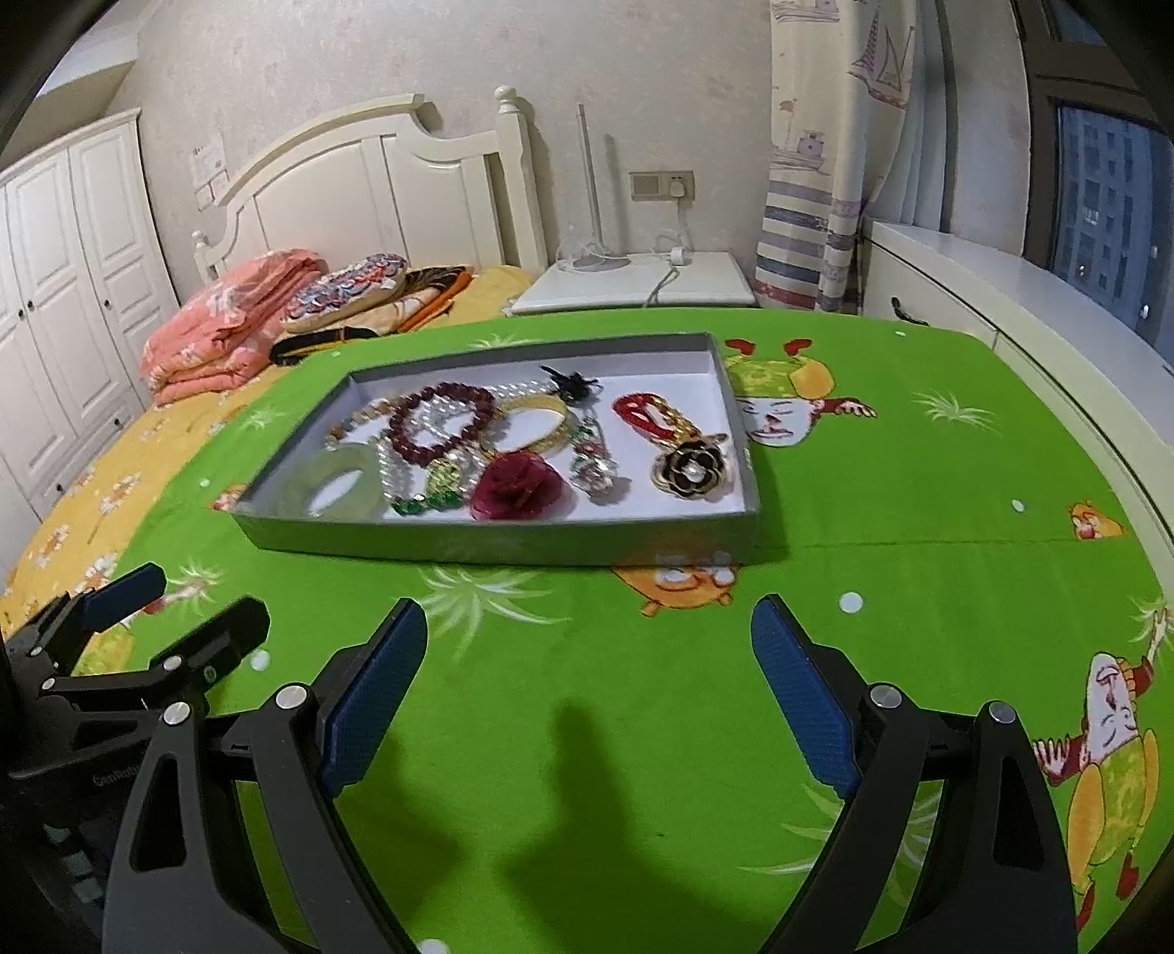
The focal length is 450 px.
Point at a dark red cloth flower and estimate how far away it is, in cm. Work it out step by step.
Position in the image: (516, 483)
Opposite edges: (476, 485), (565, 485)
Size in the image = 565 - 476 = 89 px
Real size ≈ 4.4 cm
Distance = focal length * real size / size in the image = 450 * 4.4 / 89 = 22.2 cm
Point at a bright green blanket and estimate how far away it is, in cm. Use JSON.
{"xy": [916, 483], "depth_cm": 20.4}
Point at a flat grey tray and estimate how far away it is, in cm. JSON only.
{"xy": [513, 545], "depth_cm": 19.0}
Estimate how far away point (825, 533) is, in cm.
19.2
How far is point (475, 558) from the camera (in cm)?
19.9
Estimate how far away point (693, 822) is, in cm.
11.3
